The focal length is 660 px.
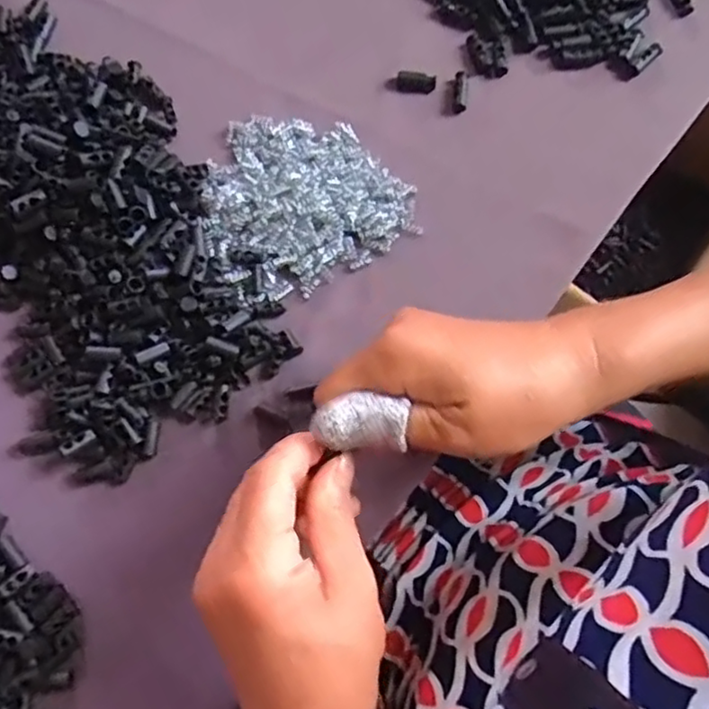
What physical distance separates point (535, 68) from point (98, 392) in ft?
1.078

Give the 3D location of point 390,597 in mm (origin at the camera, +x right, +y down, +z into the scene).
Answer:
(20, 132, 358)

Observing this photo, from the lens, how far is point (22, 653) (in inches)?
12.36

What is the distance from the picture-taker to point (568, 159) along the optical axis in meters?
0.409

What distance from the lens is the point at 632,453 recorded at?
368mm

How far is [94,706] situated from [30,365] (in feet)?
0.581

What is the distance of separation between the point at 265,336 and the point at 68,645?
0.603 feet

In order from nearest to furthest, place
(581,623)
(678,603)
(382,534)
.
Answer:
(678,603)
(581,623)
(382,534)

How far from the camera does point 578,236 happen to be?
1.257ft

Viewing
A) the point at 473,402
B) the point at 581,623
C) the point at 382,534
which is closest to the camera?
the point at 581,623

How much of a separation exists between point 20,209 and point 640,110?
374 mm

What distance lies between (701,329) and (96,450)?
0.980ft

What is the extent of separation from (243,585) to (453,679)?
0.114 m

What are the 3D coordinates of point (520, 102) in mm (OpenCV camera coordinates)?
(104, -158, 411)

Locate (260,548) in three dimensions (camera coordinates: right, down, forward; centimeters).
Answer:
(-3.4, 7.1, 24.1)

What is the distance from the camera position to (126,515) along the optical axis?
345 mm

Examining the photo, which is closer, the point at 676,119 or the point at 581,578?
the point at 581,578

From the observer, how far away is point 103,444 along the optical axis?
346 millimetres

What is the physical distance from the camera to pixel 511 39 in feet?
1.368

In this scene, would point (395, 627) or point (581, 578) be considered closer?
point (581, 578)

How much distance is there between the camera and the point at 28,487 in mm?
346

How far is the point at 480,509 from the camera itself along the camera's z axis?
36.7 cm
